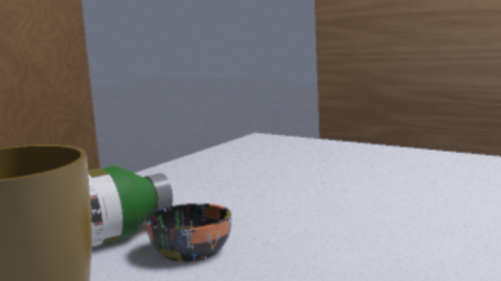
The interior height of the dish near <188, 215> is 22 mm.
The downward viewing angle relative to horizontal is 12 deg.
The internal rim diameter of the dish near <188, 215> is 55 mm.
